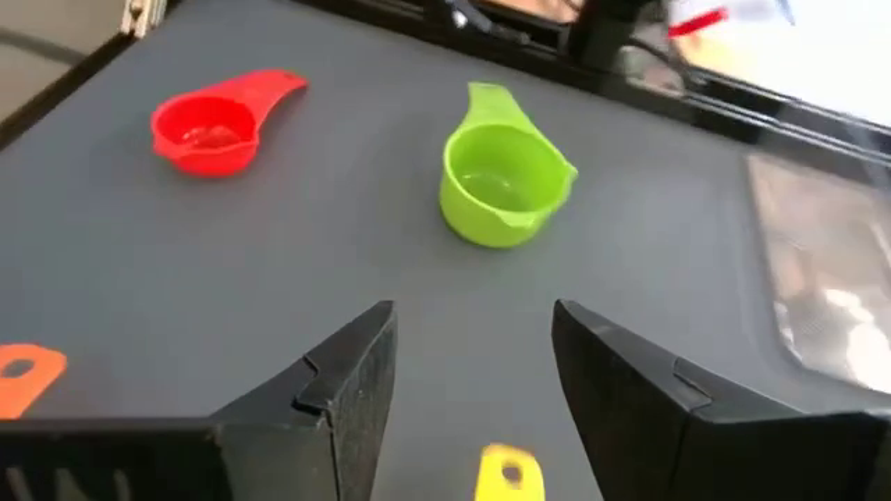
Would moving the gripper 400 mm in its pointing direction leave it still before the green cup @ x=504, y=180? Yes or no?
No.
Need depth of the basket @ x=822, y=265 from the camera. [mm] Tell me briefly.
Estimated at 347 mm.
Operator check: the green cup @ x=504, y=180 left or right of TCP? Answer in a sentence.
Pretty sure it's right.
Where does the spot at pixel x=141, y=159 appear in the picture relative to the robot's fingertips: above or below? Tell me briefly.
In the picture, the spot at pixel x=141, y=159 is above the robot's fingertips.
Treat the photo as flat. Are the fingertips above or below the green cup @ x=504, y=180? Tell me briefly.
The fingertips appear below the green cup @ x=504, y=180 in the photo.
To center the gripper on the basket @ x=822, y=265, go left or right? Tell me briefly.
Looks like right.
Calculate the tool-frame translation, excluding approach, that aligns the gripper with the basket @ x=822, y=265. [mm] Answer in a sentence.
It's 282 mm right and 77 mm down in the gripper's frame.
